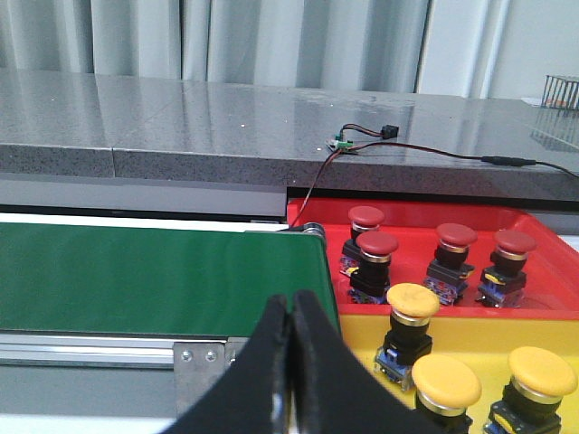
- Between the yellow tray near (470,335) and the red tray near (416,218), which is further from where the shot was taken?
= red tray
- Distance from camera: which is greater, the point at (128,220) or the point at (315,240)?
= point at (128,220)
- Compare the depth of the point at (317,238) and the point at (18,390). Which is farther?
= point at (317,238)
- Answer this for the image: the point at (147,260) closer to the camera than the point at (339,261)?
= yes
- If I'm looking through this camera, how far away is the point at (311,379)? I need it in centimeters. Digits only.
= 7.5
